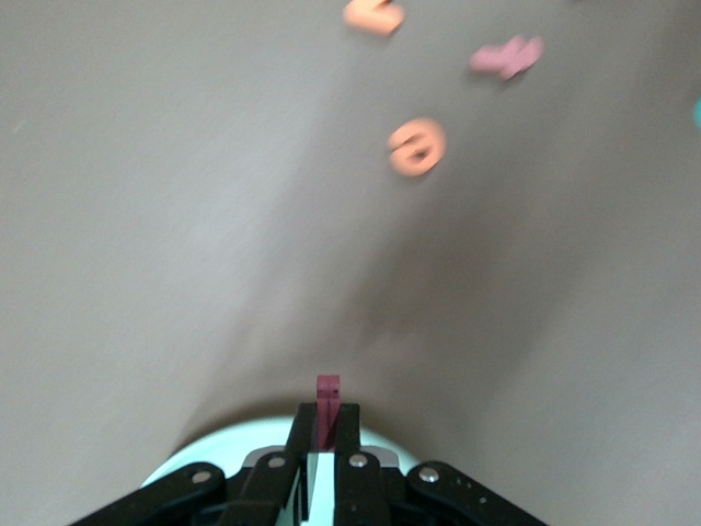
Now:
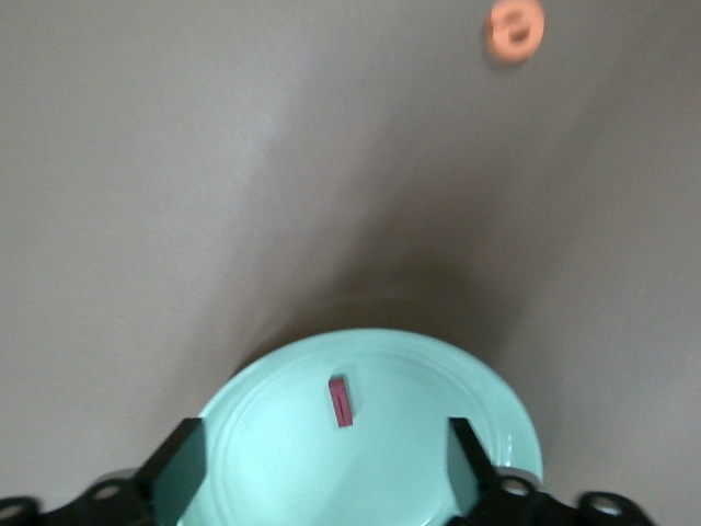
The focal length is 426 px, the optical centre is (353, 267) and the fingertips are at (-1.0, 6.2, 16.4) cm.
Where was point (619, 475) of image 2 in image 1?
out of view
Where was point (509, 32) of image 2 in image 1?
[409, 150]
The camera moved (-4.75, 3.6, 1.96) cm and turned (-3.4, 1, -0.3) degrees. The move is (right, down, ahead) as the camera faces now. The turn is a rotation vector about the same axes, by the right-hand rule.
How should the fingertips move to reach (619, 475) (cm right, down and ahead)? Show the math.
Same point in image 1: out of view, so can't triangulate
Depth ~ 26.3 cm
Right of the camera ~ 16.6 cm
Down from the camera ~ 13.0 cm
Offset = (right, down, depth) - fingertips = (16.6, 13.0, 26.3) - (-1.0, 6.2, 16.4) = (17.6, 6.8, 9.9) cm
Between the fingers? no
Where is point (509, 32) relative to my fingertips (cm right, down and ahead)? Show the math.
Same point in image 1: (409, 150)
Lens distortion: small
Corrected for the turn = (409, 150) rotated by (3.4, -1, 0.3) degrees = (403, 123)
Disparity in x = 403 - 509 = -106 px
Pixels from centre = 403 - 353 = 50 px
Depth = (focal length * move right - pixels from centre * move ahead) / disparity = (426 * (-4.75) - 50 * 1.96) / (-106) = (-2023.5 - 98) / (-106) = -2121.5 / (-106) = 20.0 cm
Right of the camera ~ 7.4 cm
Down from the camera ~ -11.2 cm
Offset = (right, down, depth) - fingertips = (7.4, -11.2, 20.0) - (-1.0, 6.2, 16.4) = (8.4, -17.4, 3.6) cm
Between the fingers? no
